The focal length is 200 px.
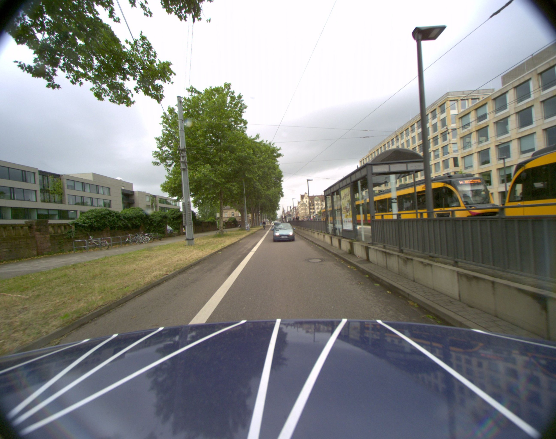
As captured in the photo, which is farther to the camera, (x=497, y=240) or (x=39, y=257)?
(x=39, y=257)

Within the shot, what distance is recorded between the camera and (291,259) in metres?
8.30

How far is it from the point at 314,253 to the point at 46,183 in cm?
6323

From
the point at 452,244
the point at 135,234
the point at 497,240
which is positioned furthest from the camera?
the point at 135,234

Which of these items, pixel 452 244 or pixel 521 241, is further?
pixel 452 244

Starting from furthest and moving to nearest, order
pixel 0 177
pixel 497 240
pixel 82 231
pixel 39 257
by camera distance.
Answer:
pixel 0 177 → pixel 82 231 → pixel 39 257 → pixel 497 240

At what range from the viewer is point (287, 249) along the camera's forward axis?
11.1 metres

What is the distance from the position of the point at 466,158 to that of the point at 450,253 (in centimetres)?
4796

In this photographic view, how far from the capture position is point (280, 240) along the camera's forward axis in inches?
566

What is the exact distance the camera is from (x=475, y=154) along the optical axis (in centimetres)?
3448

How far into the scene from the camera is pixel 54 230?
13.6 meters

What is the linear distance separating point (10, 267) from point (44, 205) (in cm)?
4902

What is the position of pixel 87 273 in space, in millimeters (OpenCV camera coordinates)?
(-7166, 1934, 7312)

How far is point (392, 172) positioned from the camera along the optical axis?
236 inches

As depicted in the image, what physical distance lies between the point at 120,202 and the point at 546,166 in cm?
8253

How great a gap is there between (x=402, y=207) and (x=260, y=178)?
43.7ft

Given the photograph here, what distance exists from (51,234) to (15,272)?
21.5 ft

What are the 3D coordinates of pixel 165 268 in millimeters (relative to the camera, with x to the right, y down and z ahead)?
(-4292, 1766, 7357)

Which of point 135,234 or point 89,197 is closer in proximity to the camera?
point 135,234

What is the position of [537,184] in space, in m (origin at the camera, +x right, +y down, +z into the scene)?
(11.97, -1.72, 9.05)

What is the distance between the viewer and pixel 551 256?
206cm

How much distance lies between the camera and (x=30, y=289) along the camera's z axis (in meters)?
5.59

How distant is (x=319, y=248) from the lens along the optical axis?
35.9ft
